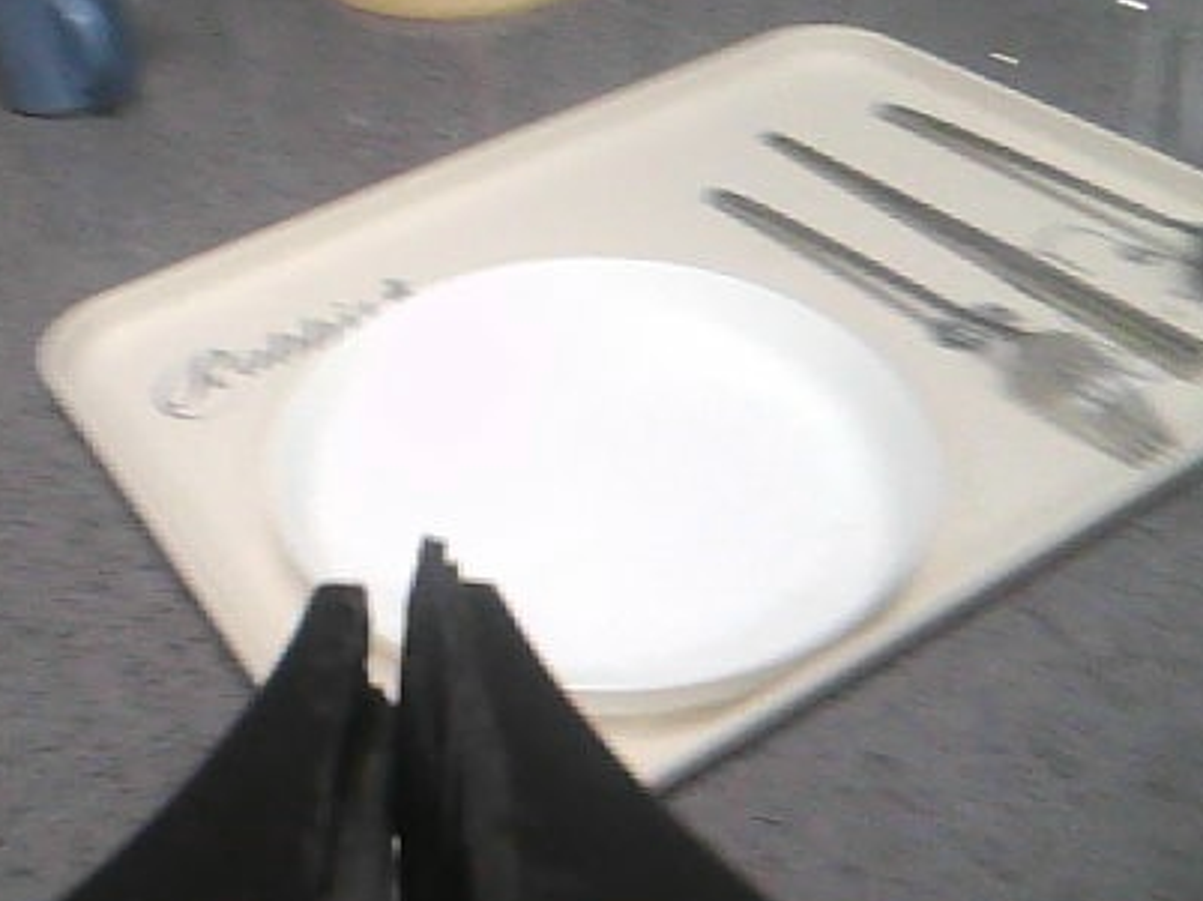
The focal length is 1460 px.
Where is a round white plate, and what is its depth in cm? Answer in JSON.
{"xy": [680, 465], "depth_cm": 42.3}
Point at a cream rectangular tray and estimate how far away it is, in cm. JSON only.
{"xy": [175, 366], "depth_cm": 49.5}
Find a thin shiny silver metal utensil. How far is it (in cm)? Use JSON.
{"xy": [1057, 372], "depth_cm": 44.4}
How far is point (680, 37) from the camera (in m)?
0.66
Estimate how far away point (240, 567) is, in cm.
41.5
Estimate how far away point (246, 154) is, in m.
0.62
